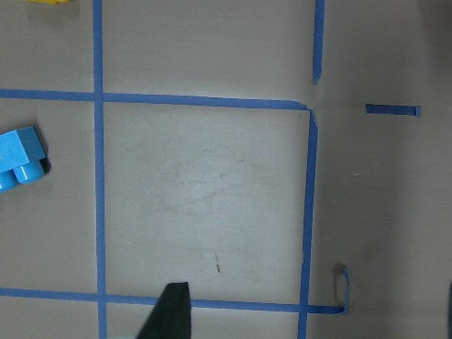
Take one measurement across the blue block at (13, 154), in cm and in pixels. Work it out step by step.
Physical size ≈ 5.6 cm
Edges: (6, 133), (22, 182)
Size in the image = sqrt((22 - 6)^2 + (182 - 133)^2) = 52 px
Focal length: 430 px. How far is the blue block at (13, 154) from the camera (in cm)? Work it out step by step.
Depth = focal length * physical size / size in the image = 430 * 5.6 / 52 = 46.3 cm
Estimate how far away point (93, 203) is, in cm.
48.9
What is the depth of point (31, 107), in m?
0.48
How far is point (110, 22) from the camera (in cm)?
46.1
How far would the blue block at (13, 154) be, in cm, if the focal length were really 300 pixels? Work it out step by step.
Depth = focal length * physical size / size in the image = 300 * 5.6 / 52 = 32.3 cm
